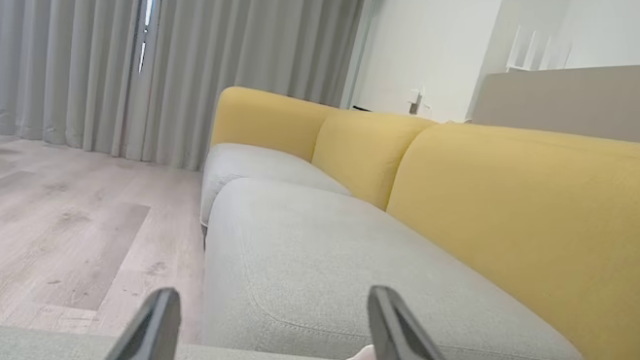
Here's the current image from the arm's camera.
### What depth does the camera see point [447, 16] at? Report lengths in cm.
235.8

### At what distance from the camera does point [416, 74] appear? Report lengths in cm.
254.2

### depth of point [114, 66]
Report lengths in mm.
3396

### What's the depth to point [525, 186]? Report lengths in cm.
108.3

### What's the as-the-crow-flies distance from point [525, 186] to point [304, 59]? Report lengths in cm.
282.8

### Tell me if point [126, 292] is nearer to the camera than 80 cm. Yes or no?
No.

